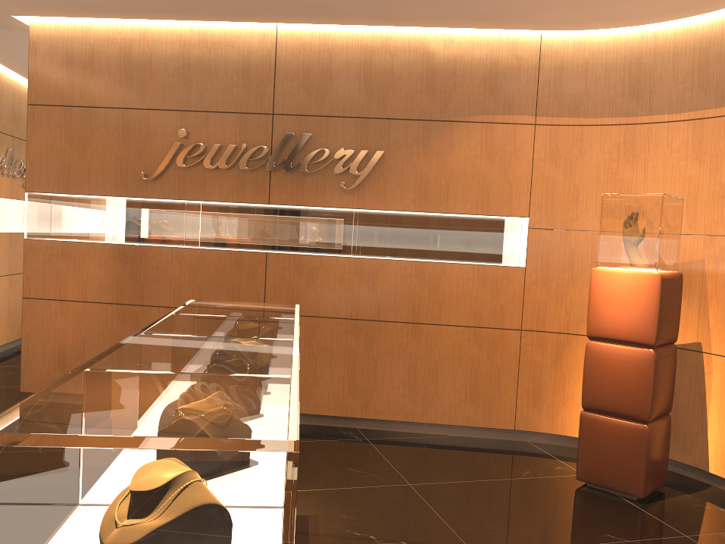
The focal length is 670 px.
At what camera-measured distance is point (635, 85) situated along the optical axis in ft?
16.9

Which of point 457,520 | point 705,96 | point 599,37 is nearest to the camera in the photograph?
point 457,520

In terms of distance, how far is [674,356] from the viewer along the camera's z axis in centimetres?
452

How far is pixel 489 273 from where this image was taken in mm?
5485

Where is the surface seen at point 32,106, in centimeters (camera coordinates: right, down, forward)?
(-282, -142, 578)

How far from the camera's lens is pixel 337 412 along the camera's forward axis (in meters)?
5.65

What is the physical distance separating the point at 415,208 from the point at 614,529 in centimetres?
279

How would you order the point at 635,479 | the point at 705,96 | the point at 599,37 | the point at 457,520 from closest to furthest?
the point at 457,520 < the point at 635,479 < the point at 705,96 < the point at 599,37

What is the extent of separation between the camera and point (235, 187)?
5.65 m

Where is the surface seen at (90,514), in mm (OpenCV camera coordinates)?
(-506, 452, 1251)

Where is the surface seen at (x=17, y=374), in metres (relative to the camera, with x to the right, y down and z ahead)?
(-3.59, 1.07, 7.01)

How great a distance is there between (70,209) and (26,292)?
830 millimetres

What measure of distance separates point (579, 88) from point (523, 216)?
1.09 m

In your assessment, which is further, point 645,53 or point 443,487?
point 645,53

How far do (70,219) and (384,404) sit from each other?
3.13 m

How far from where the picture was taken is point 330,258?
18.4ft

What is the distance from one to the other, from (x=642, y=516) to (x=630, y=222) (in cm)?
185

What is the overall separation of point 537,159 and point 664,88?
3.43ft

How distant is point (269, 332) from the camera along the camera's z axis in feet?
8.64

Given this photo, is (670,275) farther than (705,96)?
No

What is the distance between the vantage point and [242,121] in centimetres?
562

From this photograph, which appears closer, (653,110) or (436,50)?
(653,110)

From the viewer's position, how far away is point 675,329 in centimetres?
447
